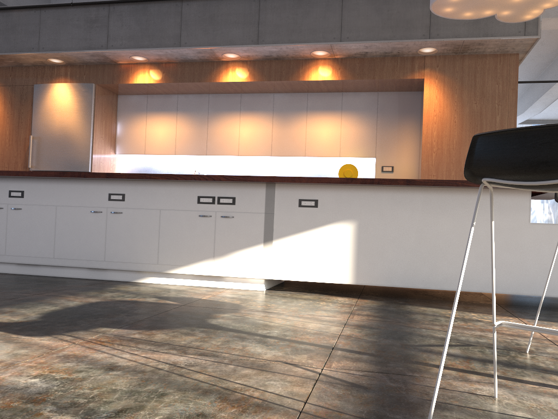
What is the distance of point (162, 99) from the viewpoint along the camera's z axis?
7.15 metres

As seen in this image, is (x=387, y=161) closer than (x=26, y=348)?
No

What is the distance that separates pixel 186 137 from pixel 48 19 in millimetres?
2303

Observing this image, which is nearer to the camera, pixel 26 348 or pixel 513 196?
pixel 26 348

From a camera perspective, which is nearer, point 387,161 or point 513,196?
point 513,196

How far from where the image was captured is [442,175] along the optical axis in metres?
5.84

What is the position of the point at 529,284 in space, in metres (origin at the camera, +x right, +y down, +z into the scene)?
(1.75, 0.49, 3.67)

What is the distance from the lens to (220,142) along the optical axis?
22.9 ft

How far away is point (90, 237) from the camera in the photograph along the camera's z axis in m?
4.37

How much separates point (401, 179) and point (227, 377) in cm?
243

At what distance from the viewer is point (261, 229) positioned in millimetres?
4072

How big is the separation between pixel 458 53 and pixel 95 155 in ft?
16.4

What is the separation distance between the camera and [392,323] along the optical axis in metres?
2.90

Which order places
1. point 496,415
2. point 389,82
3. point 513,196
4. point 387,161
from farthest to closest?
point 387,161
point 389,82
point 513,196
point 496,415

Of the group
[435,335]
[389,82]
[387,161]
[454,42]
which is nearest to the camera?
[435,335]

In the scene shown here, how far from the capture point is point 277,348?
2186 millimetres

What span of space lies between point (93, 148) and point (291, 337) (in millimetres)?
5435

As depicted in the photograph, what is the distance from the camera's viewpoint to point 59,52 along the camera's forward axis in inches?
249

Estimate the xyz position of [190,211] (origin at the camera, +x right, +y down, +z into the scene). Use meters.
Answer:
(-0.95, -0.08, 4.20)

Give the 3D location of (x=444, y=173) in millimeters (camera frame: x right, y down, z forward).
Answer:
(1756, -559, 5829)

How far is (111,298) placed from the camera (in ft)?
11.1

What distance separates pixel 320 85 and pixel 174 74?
1.99 metres

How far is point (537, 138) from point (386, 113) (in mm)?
5501
